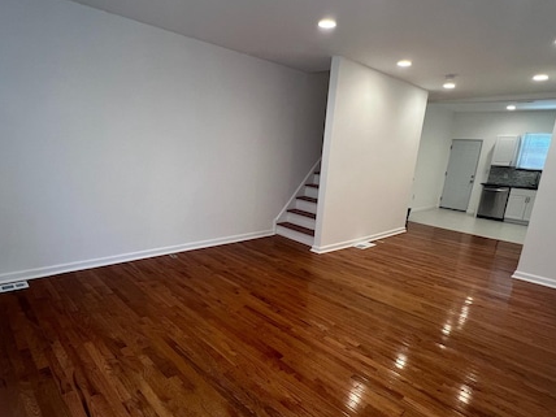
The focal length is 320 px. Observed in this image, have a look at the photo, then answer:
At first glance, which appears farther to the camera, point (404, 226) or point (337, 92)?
point (404, 226)

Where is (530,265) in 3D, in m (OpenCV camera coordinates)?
(3.10, 0.73, 4.05)

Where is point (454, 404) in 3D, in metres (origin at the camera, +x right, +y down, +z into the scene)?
(1.05, 1.18, 1.88)

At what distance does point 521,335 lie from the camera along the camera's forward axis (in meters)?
2.74

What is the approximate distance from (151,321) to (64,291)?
1.02 meters

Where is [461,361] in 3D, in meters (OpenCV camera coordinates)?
(1.33, 1.12, 2.31)

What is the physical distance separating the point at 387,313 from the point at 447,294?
99cm

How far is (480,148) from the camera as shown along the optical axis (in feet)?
28.8

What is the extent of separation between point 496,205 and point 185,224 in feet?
25.9

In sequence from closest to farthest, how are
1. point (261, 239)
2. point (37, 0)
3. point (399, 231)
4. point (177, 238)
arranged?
point (37, 0) → point (177, 238) → point (261, 239) → point (399, 231)

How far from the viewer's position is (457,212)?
29.7ft

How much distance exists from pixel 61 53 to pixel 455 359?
4.17m

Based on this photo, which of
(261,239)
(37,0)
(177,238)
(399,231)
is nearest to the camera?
(37,0)

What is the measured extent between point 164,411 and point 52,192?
2.47 metres

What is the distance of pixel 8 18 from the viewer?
273 centimetres

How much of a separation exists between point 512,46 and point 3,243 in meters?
5.22

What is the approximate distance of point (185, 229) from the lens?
4228mm

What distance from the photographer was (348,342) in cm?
245

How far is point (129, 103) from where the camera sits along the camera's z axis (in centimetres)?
347

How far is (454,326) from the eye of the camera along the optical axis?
9.22 feet

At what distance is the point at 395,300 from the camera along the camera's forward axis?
10.6ft

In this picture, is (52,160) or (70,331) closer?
(70,331)

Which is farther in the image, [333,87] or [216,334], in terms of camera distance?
[333,87]
